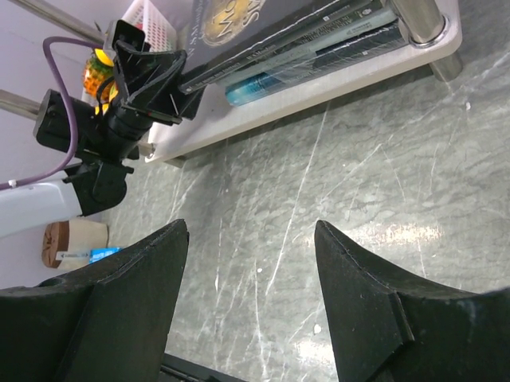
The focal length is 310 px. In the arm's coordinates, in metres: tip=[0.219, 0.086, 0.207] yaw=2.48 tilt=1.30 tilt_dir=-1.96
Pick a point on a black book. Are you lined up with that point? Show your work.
Black book: pixel (233, 32)
Going straight down, the gripper lands at: (410, 258)
Gap right in the image ≈ -0.085 m
Gap up in the image ≈ 0.213 m
Image right, in the arm's axes = (cos(yaw), sin(yaw)) = (cos(2.48), sin(2.48)) = (-0.789, 0.614)
Image up, in the arm's axes = (-sin(yaw), cos(yaw)) = (-0.614, -0.789)
Move = gap right × image right + gap up × image up = -0.085 × (-0.789, 0.614) + 0.213 × (-0.614, -0.789) = (-0.064, -0.220) m
Goal = tip + move = (0.219, 0.086) + (-0.064, -0.220) = (0.155, -0.134) m
Length of the move = √((-0.064)² + (-0.220)²) = 0.229 m
Lined up (within 0.02 m)? 0.229 ≥ 0.02, so no
